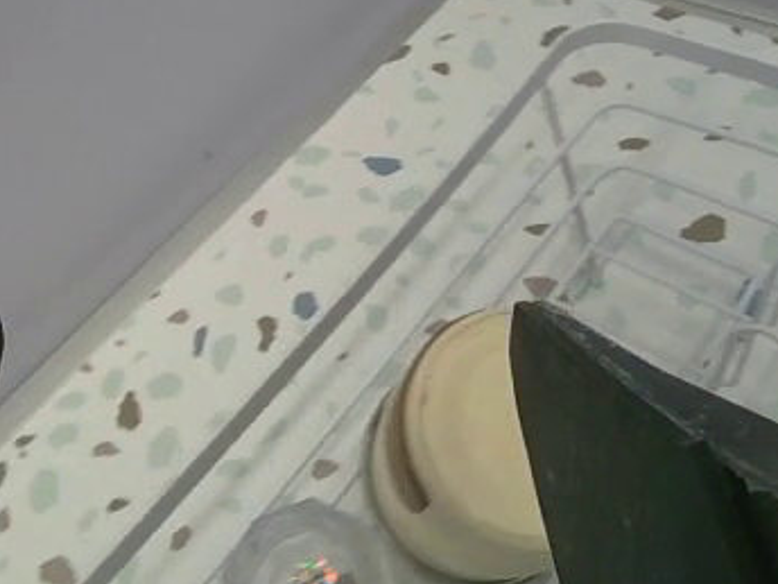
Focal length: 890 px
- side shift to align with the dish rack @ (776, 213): 21.6 centimeters right
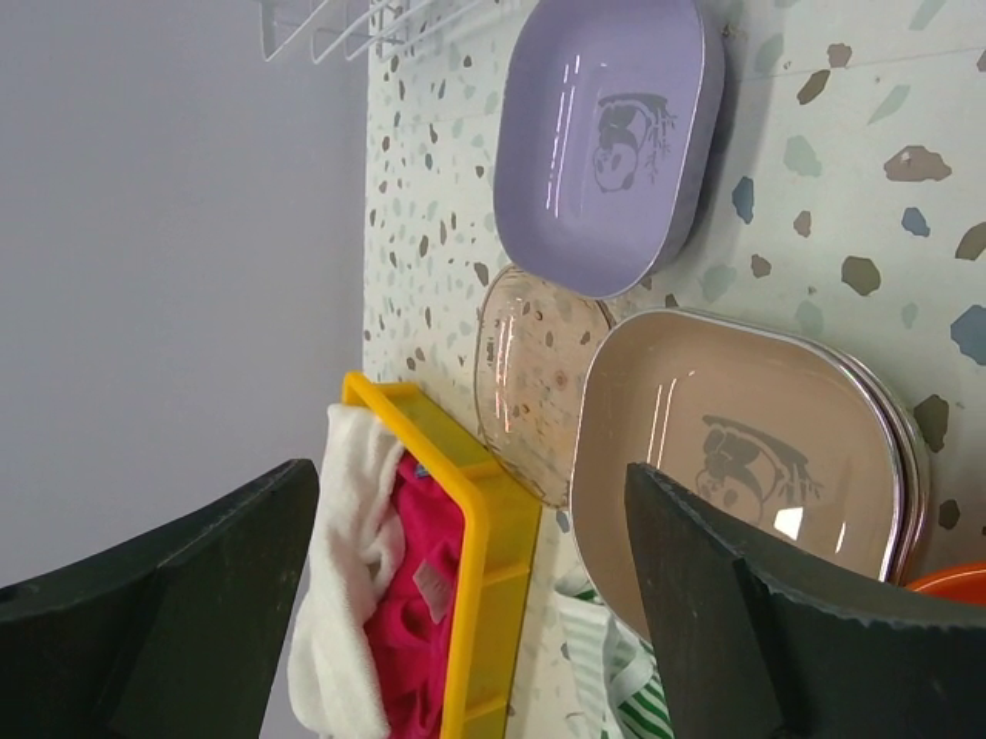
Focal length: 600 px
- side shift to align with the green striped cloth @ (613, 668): 6.8 centimeters right
